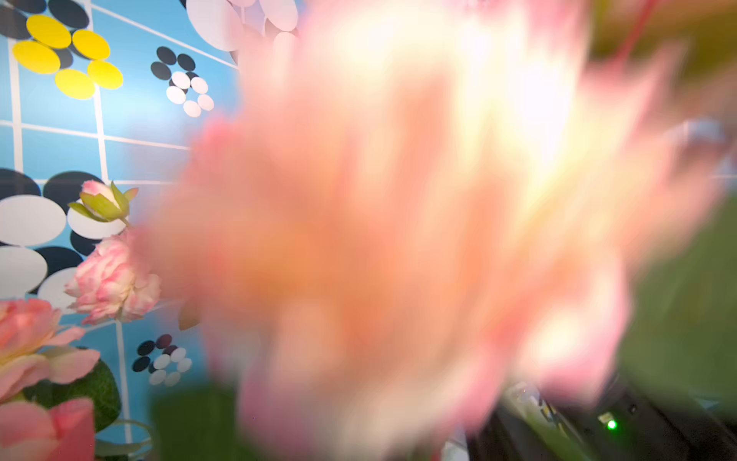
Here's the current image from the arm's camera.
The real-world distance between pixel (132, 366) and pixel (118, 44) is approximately 44 centimeters.
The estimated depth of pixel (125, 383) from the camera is 38 centimeters.
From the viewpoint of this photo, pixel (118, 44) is 36 centimeters away.
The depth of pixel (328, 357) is 5 centimeters.
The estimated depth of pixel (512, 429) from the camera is 6 centimeters.
